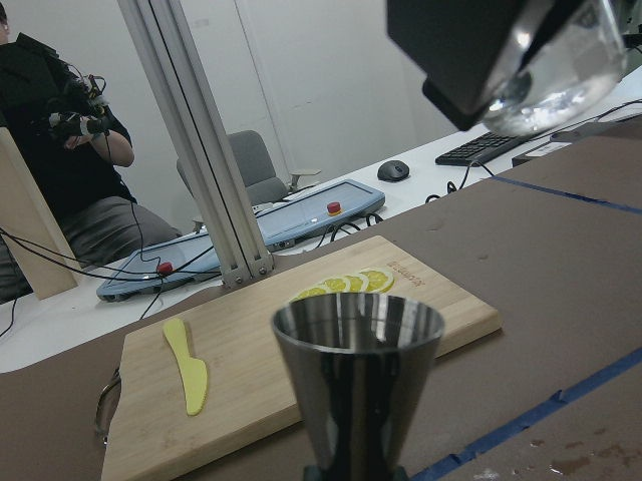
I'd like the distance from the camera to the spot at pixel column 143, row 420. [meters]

0.380 m, roughly.

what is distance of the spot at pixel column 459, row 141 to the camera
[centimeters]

136.2 cm or so.

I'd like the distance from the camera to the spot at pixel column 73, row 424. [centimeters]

Its depth is about 43.2 cm.

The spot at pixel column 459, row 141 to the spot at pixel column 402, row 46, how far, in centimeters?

Just about 132.2 cm.

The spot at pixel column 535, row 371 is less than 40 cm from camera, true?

Yes.

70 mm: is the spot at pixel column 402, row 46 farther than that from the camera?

Yes.

